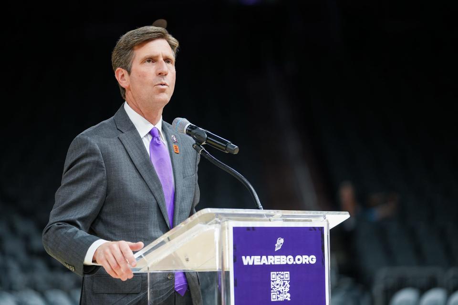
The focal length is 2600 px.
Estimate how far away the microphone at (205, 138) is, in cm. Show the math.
Opposite edges: (172, 121), (236, 154)
True size across the line of sight ≈ 21.6 cm
Size in the image = √((236 − 172)² + (154 − 121)²) = 72 px
Distance = focal length × true size / size in the image = 2600 × 21.6 / 72 = 780.0 cm
